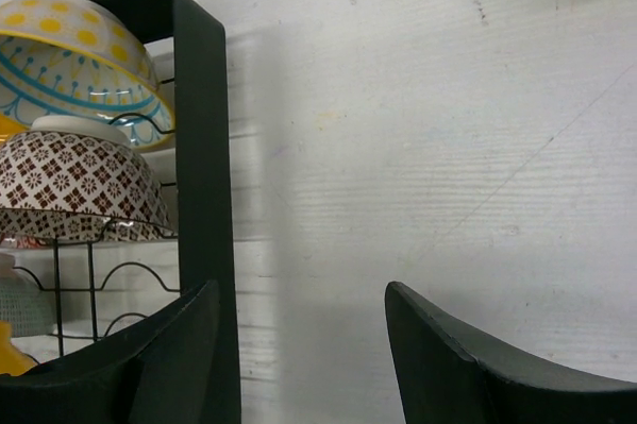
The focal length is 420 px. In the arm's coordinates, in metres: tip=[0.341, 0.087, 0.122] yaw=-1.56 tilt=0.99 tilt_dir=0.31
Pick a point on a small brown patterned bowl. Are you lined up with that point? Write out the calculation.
Small brown patterned bowl: pixel (59, 184)
Where the gripper would land if lowered straight down: (377, 280)
Gap right in the image ~ -0.127 m
Gap up in the image ~ 0.047 m
Image right, in the arm's axes = (cos(yaw), sin(yaw)) = (cos(-1.56), sin(-1.56)) = (0.011, -1.000)
Image up, in the arm's axes = (-sin(yaw), cos(yaw)) = (1.000, 0.011)
Move = gap right * image right + gap up * image up = -0.127 * (0.011, -1.000) + 0.047 * (1.000, 0.011) = (0.046, 0.128) m
New position = tip + move = (0.341, 0.087) + (0.046, 0.128) = (0.387, 0.215) m
Length of the move = sqrt(0.046**2 + 0.128**2) = 0.136 m
Lined up (within 0.02 m)? 0.136 >= 0.02, so no
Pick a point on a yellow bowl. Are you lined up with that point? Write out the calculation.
Yellow bowl: pixel (43, 56)
Where the gripper would land if lowered straight down: (377, 280)
Gap right in the image ~ -0.202 m
Gap up in the image ~ 0.144 m
Image right, in the arm's axes = (cos(yaw), sin(yaw)) = (cos(-1.56), sin(-1.56)) = (0.011, -1.000)
Image up, in the arm's axes = (-sin(yaw), cos(yaw)) = (1.000, 0.011)
Move = gap right * image right + gap up * image up = -0.202 * (0.011, -1.000) + 0.144 * (1.000, 0.011) = (0.142, 0.204) m
New position = tip + move = (0.341, 0.087) + (0.142, 0.204) = (0.483, 0.291) m
Length of the move = sqrt(0.142**2 + 0.204**2) = 0.249 m
Lined up (within 0.02 m)? 0.249 >= 0.02, so no
